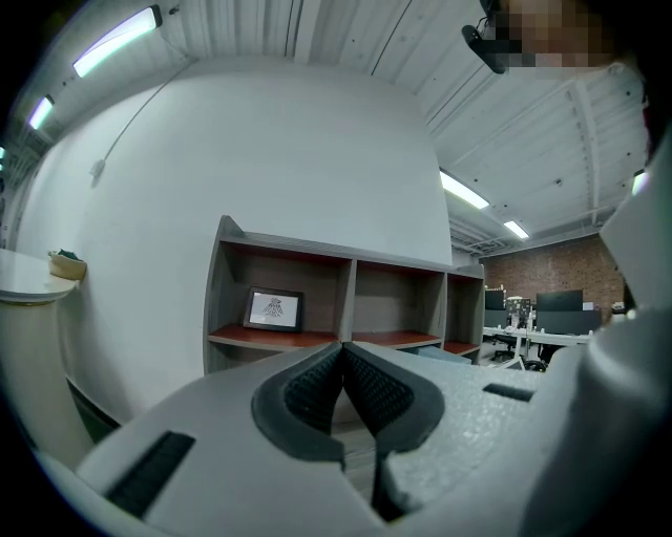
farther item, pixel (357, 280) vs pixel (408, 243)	Pixel (408, 243)
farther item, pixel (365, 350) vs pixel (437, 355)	Pixel (437, 355)
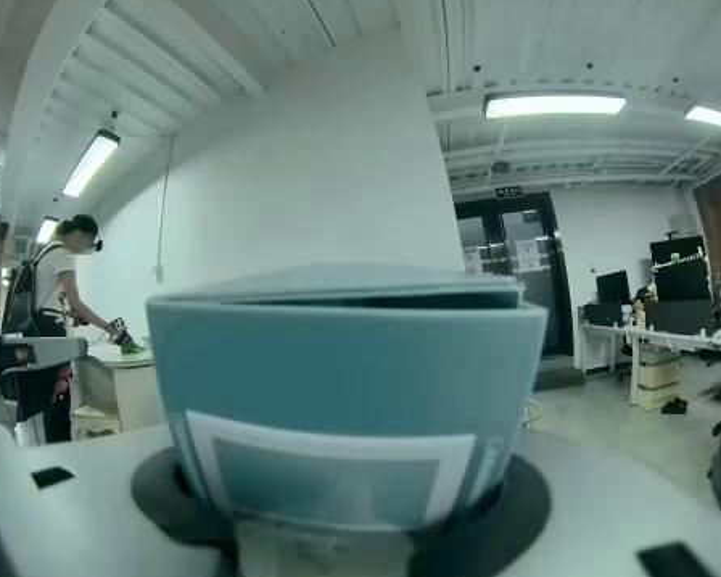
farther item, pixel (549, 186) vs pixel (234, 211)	Pixel (549, 186)
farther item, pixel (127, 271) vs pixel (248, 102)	Pixel (127, 271)
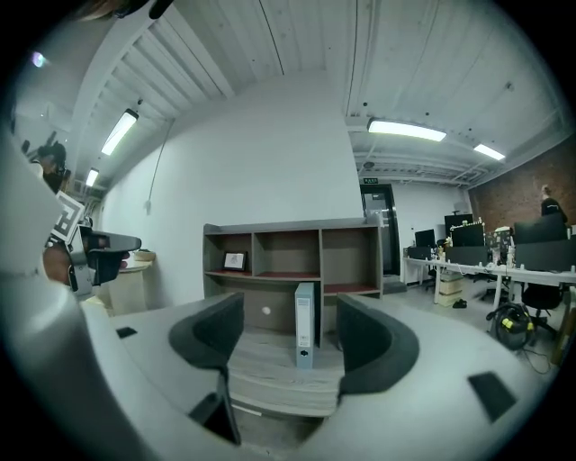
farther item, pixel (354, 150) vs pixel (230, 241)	Pixel (354, 150)
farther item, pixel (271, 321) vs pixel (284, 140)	Pixel (284, 140)
